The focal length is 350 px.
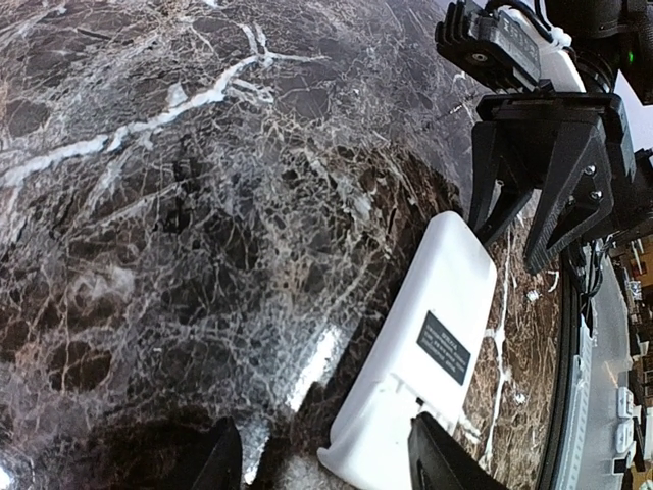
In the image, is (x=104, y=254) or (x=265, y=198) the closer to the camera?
(x=104, y=254)

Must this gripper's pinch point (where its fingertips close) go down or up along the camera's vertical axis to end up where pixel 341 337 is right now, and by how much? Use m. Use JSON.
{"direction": "up", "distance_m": 0.019}

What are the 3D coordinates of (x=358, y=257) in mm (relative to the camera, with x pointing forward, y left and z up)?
(151, -18, -5)

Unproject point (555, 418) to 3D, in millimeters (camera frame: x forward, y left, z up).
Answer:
(235, -211, -152)

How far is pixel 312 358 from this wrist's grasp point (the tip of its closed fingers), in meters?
0.03

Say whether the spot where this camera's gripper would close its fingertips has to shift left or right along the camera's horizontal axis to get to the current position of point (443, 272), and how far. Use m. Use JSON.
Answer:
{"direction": "right", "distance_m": 0.055}

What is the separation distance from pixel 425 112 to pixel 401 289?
0.15m

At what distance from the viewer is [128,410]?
8.3 cm

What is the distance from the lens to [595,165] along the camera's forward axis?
5.44 inches

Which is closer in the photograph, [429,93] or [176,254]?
[176,254]

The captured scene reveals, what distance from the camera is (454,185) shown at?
223 millimetres

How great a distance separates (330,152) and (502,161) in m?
0.11

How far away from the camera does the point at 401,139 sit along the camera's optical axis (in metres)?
0.20

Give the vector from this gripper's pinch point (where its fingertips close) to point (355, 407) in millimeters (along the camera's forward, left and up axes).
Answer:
(23, -11, -3)

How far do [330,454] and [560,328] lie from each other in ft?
0.97

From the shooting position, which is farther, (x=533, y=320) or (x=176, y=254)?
(x=533, y=320)

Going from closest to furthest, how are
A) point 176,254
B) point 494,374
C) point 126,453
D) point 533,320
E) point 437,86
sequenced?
point 126,453 → point 176,254 → point 494,374 → point 533,320 → point 437,86

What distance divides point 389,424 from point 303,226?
83mm

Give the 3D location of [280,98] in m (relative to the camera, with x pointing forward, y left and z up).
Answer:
(0.154, 0.018, 0.069)

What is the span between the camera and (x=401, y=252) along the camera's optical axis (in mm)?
169

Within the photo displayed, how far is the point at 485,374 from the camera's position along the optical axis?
7.22 inches

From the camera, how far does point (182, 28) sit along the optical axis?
0.13 meters

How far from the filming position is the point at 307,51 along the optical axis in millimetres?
178

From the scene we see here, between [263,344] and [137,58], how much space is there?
123 mm

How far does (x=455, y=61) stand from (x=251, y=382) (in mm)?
165

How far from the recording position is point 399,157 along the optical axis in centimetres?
19.3

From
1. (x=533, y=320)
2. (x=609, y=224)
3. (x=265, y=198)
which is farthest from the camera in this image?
(x=609, y=224)
